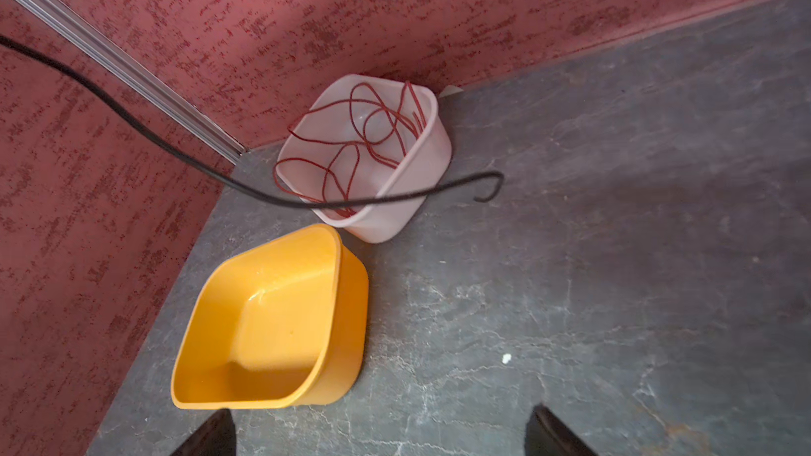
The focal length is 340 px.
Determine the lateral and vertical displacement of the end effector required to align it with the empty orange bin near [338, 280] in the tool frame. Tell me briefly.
It's 29 mm left and 74 mm down.
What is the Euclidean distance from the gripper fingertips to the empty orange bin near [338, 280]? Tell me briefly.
Around 200 mm to the empty orange bin near [338, 280].
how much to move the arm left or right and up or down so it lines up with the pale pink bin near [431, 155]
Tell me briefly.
Move the gripper 58 mm right and 8 mm up.
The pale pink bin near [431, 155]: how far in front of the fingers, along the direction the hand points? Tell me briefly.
Around 265 mm forward.
